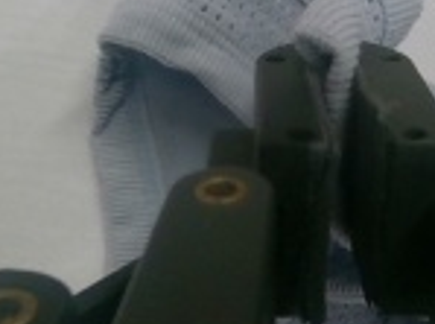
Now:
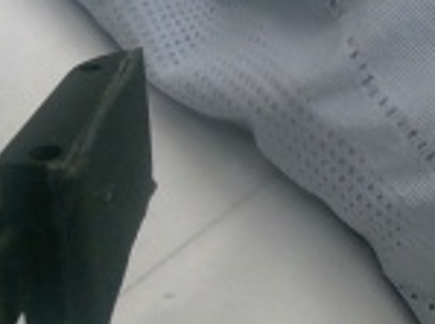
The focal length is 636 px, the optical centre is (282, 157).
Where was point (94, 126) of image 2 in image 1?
on the gripper
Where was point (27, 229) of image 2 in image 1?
on the gripper
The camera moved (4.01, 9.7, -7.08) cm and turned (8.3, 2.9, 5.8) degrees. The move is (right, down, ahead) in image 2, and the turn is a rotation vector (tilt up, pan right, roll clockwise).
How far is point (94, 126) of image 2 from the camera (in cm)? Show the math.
Same point in image 1: it moves with the camera, so can't triangulate
Estimated depth ≈ 8.6 cm
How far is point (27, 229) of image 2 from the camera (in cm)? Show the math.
Same point in image 1: it moves with the camera, so can't triangulate
Estimated depth ≈ 8.0 cm
